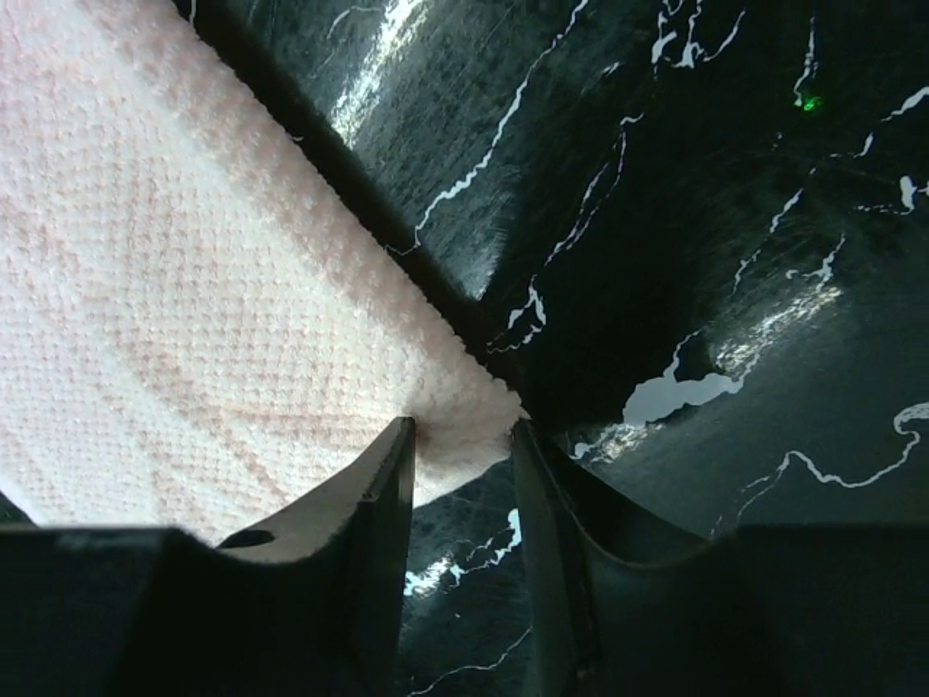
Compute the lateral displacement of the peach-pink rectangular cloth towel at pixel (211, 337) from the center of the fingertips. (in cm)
7.1 cm left.
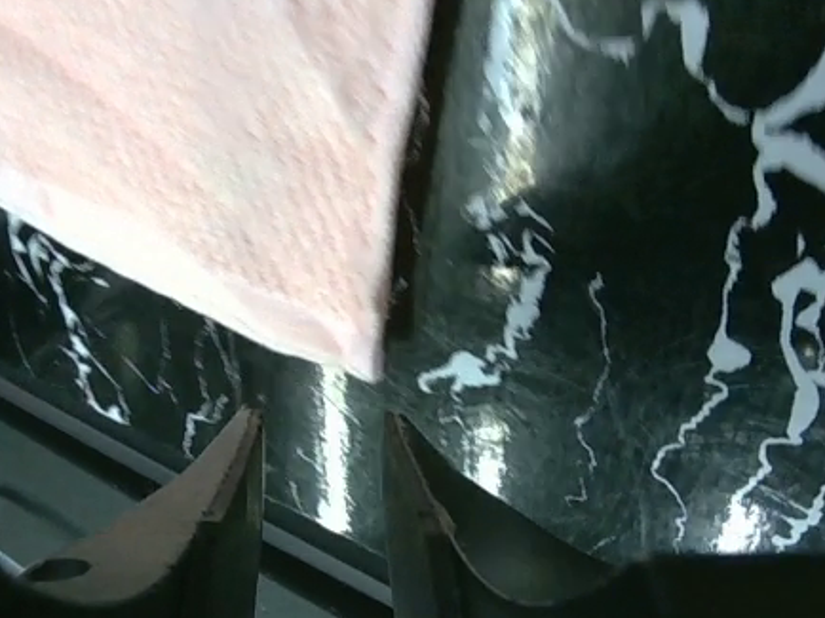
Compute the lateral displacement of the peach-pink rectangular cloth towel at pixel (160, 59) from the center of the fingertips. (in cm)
4.0 cm left.
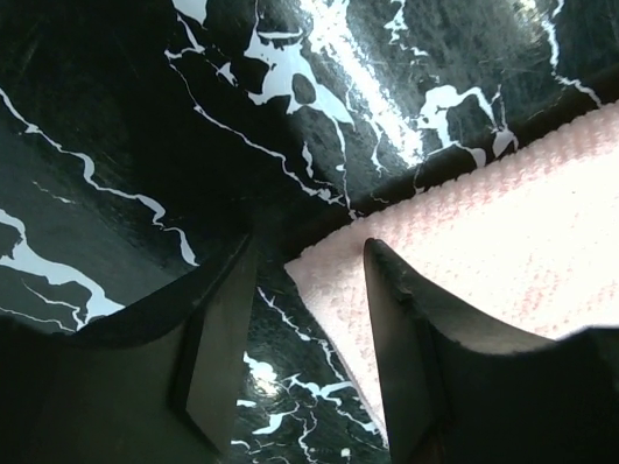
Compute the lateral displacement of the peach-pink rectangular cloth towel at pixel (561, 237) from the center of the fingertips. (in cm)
9.9 cm right.
